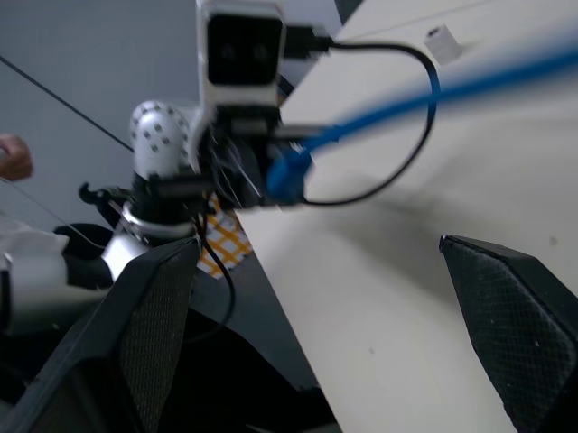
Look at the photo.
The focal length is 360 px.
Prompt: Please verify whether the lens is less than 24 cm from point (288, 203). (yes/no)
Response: yes

